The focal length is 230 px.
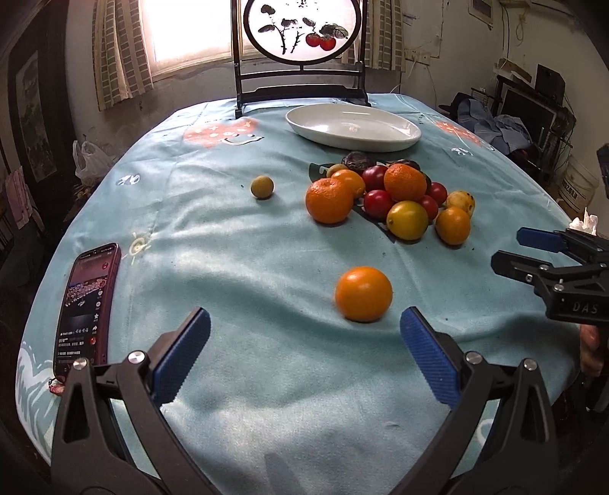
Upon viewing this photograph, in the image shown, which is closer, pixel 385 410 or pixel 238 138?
pixel 385 410

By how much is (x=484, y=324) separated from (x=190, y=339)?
19.5cm

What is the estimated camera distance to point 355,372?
12.9 centimetres

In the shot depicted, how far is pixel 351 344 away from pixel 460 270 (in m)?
0.130

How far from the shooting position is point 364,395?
0.116 m

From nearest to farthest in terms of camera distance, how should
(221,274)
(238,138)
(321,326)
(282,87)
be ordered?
(321,326) < (221,274) < (238,138) < (282,87)

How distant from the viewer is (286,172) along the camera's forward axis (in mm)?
300

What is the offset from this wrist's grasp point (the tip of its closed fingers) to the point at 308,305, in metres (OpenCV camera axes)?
(0.003, 0.010, 0.029)

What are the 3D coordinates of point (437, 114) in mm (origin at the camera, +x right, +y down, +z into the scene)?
(413, -393, 563)

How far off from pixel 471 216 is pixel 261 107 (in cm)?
56.5

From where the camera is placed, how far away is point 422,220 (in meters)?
0.197

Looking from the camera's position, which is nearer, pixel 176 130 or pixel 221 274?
pixel 221 274

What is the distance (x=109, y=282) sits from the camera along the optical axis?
0.546 ft

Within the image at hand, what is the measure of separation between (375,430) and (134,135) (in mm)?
1539

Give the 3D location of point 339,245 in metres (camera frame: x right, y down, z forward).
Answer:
(0.031, 0.004, 0.208)

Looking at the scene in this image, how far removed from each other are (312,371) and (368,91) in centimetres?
137.9

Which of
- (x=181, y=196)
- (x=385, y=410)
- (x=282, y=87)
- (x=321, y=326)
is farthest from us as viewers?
(x=282, y=87)

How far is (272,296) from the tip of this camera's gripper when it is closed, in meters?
0.040

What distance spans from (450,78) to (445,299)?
1634mm

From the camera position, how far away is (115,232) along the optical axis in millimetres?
220

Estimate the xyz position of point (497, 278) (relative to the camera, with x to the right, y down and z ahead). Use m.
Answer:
(0.191, 0.037, 0.172)

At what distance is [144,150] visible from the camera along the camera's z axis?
0.362 meters

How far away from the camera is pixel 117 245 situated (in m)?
0.200

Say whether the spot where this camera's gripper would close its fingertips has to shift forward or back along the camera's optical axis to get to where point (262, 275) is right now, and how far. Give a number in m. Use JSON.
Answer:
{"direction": "forward", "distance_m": 0.050}

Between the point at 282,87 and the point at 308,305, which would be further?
the point at 282,87

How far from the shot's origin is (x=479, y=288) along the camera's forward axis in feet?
0.547

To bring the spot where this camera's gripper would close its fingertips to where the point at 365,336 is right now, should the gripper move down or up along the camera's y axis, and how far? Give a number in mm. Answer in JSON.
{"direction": "down", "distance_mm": 28}
